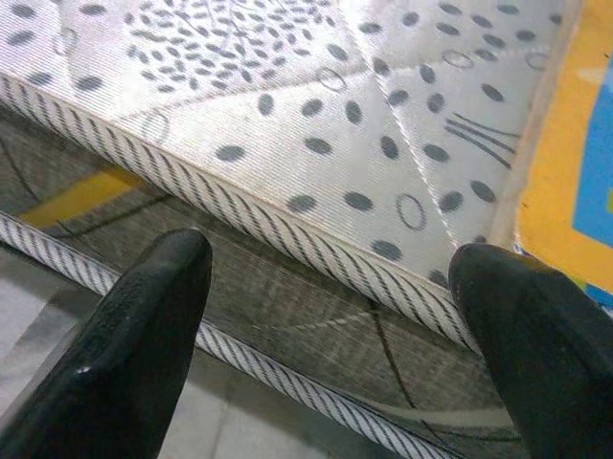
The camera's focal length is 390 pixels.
Less than 6 cm from the camera: is that where the spot at pixel [406, 142] is? Yes or no?

No

Judging by depth only, is the spot at pixel [394, 40] nearer to the viewer than the spot at pixel [115, 152]? Yes or no?

No

How far is the spot at pixel [201, 213] from me, looking through this camera? Give it in centimeters. Number only.

11.7

From the spot at pixel [406, 142], how far is the spot at pixel [422, 190]? Give it in centimeters. Number only.

1.7

Checking: how far is the spot at pixel [422, 190] from my camera right now? Give it in centimeters. Number only.

11.8

